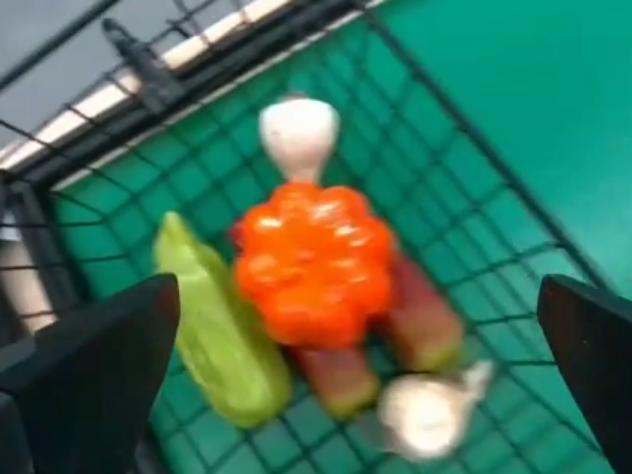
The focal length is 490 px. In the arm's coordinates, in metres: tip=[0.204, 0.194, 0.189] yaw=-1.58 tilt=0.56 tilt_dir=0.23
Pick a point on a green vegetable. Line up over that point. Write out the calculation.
Green vegetable: at (217, 322)
Where the gripper would land: (383, 304)
Offset right in the picture ~ -0.091 m
Offset up in the picture ~ -0.010 m
Picture right, in the arm's axes = (cos(yaw), sin(yaw)) = (cos(-1.58), sin(-1.58)) = (-0.009, -1.000)
Picture up, in the arm's axes = (-sin(yaw), cos(yaw)) = (1.000, -0.009)
Move = offset right * picture right + offset up * picture up = -0.091 * (-0.009, -1.000) + (-0.010) * (1.000, -0.009) = (-0.009, 0.091) m
New position = tip + move = (0.204, 0.194) + (-0.009, 0.091) = (0.195, 0.285) m
Length of the move = sqrt((-0.009)**2 + 0.091**2) = 0.091 m
Lined up to begin with (within 0.02 m)? 0.091 >= 0.02, so no
